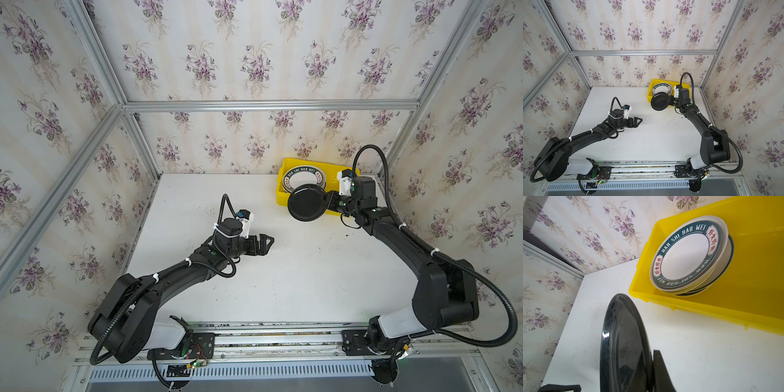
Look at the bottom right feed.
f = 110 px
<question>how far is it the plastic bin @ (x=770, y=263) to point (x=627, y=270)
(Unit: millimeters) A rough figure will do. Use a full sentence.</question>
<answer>Between the plastic bin @ (x=770, y=263) and point (x=627, y=270), the distance is 454 millimeters.</answer>
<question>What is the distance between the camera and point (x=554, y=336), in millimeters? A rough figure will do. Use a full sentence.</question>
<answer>The camera sees point (x=554, y=336) at a depth of 635 millimeters.</answer>
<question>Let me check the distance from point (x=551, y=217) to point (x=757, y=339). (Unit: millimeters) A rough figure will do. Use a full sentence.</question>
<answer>distance from point (x=551, y=217) to point (x=757, y=339) is roughly 780 millimeters</answer>
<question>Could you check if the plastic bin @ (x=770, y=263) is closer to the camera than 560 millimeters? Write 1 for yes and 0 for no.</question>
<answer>1</answer>
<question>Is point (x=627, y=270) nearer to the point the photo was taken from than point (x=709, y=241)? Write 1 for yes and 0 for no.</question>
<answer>0</answer>
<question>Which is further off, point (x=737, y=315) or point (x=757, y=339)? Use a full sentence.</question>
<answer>Of point (x=737, y=315) and point (x=757, y=339), the camera is farther from point (x=757, y=339).</answer>
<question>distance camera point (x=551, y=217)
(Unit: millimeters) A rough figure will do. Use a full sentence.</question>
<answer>Measured from the camera, point (x=551, y=217) is 452 millimeters away.</answer>
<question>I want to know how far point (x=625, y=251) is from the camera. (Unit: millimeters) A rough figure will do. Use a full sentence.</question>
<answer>The distance between the lens and point (x=625, y=251) is 525 millimeters.</answer>
